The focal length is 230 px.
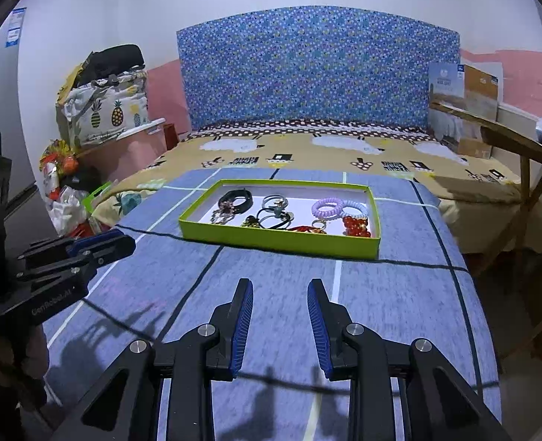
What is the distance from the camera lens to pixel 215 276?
0.262 meters

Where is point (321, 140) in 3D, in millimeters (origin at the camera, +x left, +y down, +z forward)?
(-244, -391, 1055)

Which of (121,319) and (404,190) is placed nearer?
(121,319)

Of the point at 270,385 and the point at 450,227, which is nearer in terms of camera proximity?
the point at 270,385

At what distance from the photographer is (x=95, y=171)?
98.8 cm

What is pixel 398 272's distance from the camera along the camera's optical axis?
237mm

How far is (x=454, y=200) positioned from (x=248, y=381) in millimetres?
669

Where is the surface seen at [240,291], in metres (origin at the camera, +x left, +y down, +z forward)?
(0.015, 0.034, 0.105)

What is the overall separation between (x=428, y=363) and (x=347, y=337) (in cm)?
3.2

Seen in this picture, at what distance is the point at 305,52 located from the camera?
3.746 ft

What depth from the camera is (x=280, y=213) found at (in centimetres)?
35.8

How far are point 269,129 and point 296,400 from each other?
1332 millimetres

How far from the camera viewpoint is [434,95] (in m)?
0.988

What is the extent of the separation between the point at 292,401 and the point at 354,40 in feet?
5.305

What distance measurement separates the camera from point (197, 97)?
1420 millimetres

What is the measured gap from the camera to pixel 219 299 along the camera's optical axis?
233 mm

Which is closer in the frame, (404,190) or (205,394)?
(205,394)

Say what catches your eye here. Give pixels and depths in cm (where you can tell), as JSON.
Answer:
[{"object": "black band", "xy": [239, 198]}, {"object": "green-rimmed white tray", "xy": [280, 241], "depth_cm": 28.3}, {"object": "thin black cable", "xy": [411, 263]}]
